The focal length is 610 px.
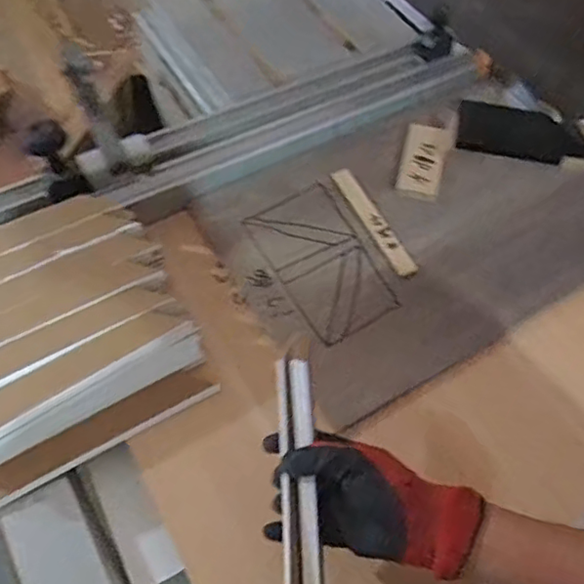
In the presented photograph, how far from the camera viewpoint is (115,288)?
2.086ft

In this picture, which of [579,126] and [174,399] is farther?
[579,126]

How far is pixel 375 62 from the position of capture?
34.12 inches

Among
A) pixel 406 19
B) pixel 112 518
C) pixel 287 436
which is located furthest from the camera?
pixel 406 19

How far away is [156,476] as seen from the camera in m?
0.620

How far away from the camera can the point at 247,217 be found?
78.3 cm

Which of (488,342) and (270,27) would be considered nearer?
(488,342)

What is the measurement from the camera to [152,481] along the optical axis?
61.7cm

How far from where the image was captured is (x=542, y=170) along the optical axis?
788 millimetres

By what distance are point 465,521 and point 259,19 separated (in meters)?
1.045

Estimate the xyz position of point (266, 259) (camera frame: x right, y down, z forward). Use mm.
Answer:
(-30, -39, 733)

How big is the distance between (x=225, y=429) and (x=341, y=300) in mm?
194

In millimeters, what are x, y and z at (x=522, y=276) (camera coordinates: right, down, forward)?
(281, -18, 718)

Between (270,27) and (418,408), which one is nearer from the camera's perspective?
(418,408)

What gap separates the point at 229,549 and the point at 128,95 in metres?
1.274

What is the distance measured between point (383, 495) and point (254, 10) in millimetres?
1025

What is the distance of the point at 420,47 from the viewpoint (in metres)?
0.878

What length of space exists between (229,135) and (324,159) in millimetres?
127

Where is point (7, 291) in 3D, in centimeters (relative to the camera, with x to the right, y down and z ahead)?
(-28.6, 0.0, 63.3)

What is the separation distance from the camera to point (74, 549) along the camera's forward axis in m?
0.586

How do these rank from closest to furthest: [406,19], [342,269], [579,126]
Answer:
[342,269] → [579,126] → [406,19]

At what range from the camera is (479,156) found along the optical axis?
820 mm

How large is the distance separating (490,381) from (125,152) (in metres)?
0.489
